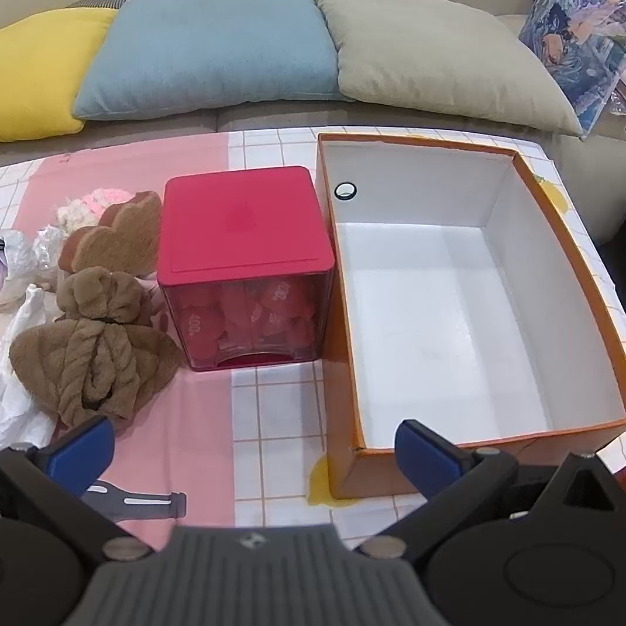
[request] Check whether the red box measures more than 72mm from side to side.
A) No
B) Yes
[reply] B) Yes
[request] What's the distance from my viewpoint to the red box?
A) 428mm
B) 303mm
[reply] B) 303mm
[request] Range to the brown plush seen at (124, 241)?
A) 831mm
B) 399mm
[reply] B) 399mm
